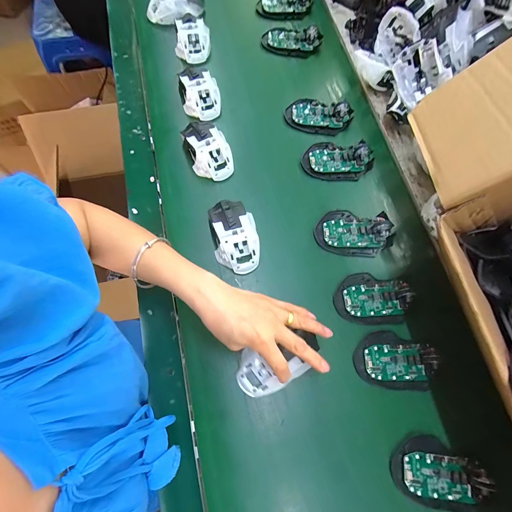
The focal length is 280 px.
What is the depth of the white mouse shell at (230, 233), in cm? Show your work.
Opposite edges: (228, 200), (243, 275)
True size ≈ 11.2 cm
Size in the image = √((243 − 228)² + (275 − 200)²) = 76 px
Depth = focal length × true size ÷ size in the image = 280 × 11.2 ÷ 76 = 41.3 cm
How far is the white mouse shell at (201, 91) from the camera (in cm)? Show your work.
Opposite edges: (199, 68), (199, 120)
True size ≈ 8.9 cm
Size in the image = 120 − 68 = 52 px
Depth = focal length × true size ÷ size in the image = 280 × 8.9 ÷ 52 = 47.9 cm
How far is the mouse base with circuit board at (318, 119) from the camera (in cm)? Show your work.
Opposite edges: (283, 114), (352, 119)
True size ≈ 12.0 cm
Size in the image = √((352 − 283)² + (119 − 114)²) = 69 px
Depth = focal length × true size ÷ size in the image = 280 × 12.0 ÷ 69 = 48.7 cm
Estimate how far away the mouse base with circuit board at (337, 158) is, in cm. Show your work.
Opposite edges: (300, 163), (374, 159)
True size ≈ 12.2 cm
Size in the image = √((374 − 300)² + (163 − 159)²) = 74 px
Depth = focal length × true size ÷ size in the image = 280 × 12.2 ÷ 74 = 46.2 cm
